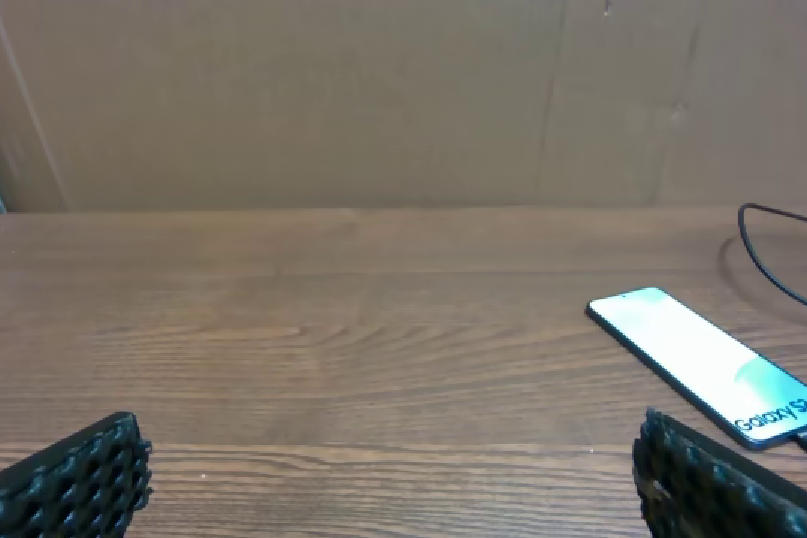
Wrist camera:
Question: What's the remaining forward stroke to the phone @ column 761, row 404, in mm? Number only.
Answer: 169

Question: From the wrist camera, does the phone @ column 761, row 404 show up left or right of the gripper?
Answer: right

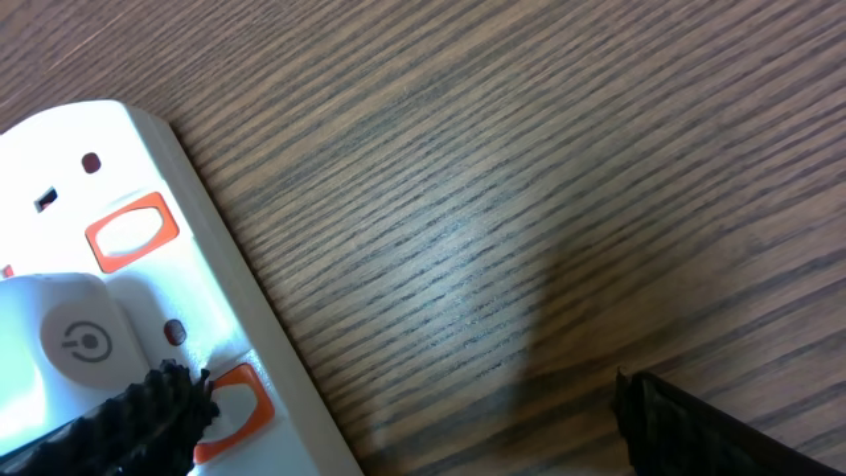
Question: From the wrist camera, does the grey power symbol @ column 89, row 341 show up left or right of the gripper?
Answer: left

